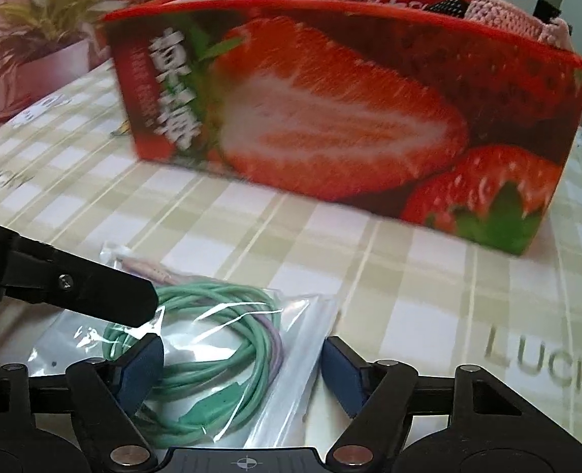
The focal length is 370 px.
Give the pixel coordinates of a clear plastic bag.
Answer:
(301, 357)

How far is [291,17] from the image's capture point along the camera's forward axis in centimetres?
17.5

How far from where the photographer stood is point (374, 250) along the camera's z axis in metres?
0.218

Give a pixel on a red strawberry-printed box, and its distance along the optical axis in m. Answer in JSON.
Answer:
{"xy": [342, 108], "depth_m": 0.201}

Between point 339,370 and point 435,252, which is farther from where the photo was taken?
point 435,252

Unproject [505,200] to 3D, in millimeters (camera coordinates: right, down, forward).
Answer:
(124, -21, 192)

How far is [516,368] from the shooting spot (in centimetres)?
15.5

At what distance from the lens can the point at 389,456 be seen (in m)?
0.056

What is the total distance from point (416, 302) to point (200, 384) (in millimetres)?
116

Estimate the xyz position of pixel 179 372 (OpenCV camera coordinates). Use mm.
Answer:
(-45, 55, 142)

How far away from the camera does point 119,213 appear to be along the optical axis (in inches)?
9.77

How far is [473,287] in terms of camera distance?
0.640 feet

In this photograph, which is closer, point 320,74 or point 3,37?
point 320,74

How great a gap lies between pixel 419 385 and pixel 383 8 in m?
0.162

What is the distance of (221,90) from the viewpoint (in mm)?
223

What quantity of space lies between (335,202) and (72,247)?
7.00 inches

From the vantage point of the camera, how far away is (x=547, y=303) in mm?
183

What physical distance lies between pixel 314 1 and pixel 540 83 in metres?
0.119
